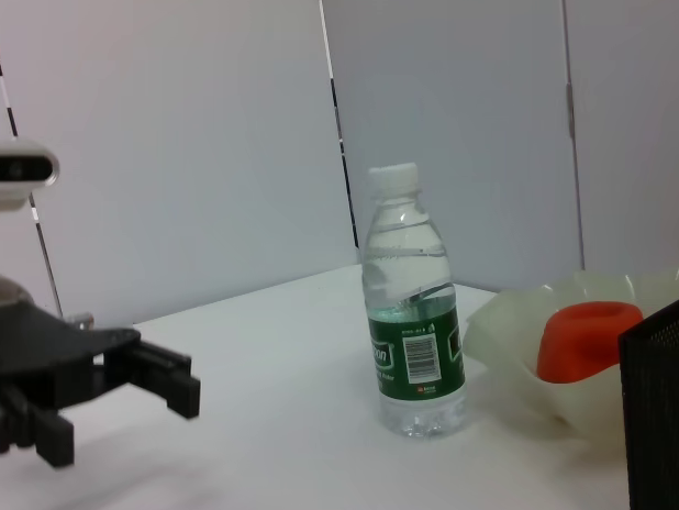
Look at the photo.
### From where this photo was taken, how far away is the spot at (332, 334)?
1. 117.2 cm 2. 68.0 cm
2. 68.0 cm

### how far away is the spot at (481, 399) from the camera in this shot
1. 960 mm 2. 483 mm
2. 483 mm

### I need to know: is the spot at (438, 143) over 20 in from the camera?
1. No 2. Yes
2. Yes

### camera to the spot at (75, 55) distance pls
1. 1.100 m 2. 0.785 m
2. 0.785 m

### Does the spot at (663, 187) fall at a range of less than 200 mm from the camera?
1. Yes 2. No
2. No

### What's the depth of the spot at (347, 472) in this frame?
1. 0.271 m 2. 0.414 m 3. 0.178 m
2. 0.414 m

